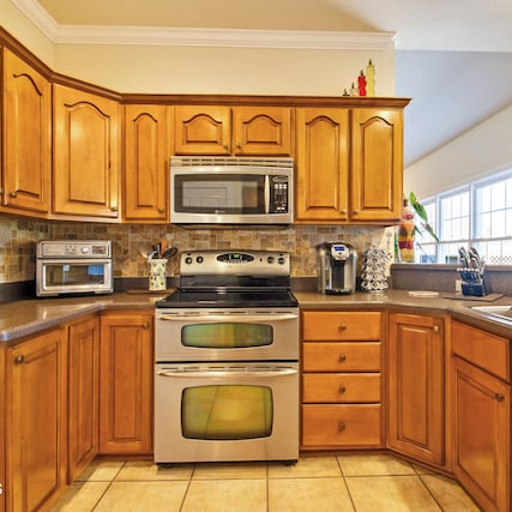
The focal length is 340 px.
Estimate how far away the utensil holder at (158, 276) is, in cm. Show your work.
Endpoints: (157, 258), (157, 291)
Physical span ≈ 22.1 cm
Span in the image = 291 − 258 = 33 px
Distance = focal length × physical span ÷ span in the image = 340 × 22.1 ÷ 33 = 227.7 cm
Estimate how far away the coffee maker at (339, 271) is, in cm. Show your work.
Endpoints: (336, 242), (336, 294)
Physical span ≈ 33.9 cm
Span in the image = 294 − 242 = 52 px
Distance = focal length × physical span ÷ span in the image = 340 × 33.9 ÷ 52 = 221.7 cm
